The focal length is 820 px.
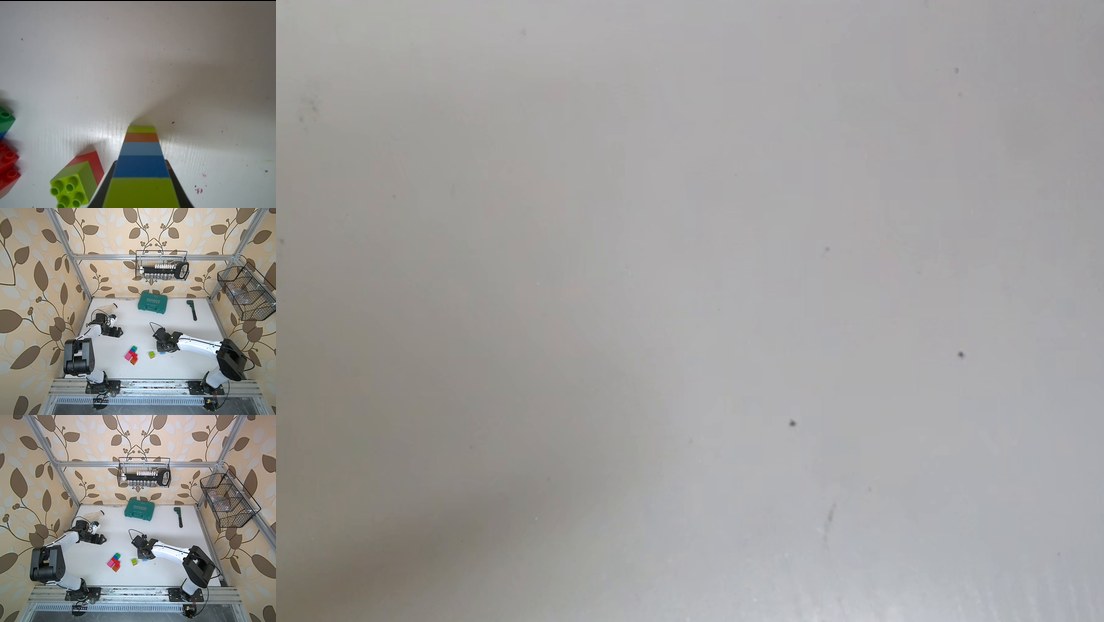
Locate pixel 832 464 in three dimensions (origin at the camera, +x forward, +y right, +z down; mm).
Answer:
(173, 28, 30)

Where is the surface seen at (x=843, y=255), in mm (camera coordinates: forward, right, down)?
(178, 30, -10)

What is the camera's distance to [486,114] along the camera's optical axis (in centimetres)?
14.9

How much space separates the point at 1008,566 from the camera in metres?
0.19

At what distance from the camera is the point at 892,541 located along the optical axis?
178 millimetres

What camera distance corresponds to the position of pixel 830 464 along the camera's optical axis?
17.3cm

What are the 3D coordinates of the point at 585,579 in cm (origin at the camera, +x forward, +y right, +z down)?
(14.9, -2.0, 4.7)

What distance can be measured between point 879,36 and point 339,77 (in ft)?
0.37

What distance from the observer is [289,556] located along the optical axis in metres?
0.13

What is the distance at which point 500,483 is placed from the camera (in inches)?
5.65

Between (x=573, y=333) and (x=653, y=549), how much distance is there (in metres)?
0.04

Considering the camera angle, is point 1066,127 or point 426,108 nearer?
point 426,108

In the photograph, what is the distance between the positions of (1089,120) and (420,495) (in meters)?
0.17

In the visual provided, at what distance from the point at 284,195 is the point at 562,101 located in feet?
0.17

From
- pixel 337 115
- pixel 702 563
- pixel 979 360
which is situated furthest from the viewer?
pixel 979 360

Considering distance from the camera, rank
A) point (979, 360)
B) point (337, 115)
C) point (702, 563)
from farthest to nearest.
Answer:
point (979, 360) → point (702, 563) → point (337, 115)

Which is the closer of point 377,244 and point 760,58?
point 377,244

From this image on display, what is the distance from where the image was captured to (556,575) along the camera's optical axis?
146mm

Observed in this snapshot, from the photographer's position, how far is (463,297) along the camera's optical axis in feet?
0.47

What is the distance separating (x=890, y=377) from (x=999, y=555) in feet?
0.15

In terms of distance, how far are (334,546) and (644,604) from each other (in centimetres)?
5.8

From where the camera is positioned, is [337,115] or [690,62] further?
[690,62]

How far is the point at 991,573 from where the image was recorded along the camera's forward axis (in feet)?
0.62
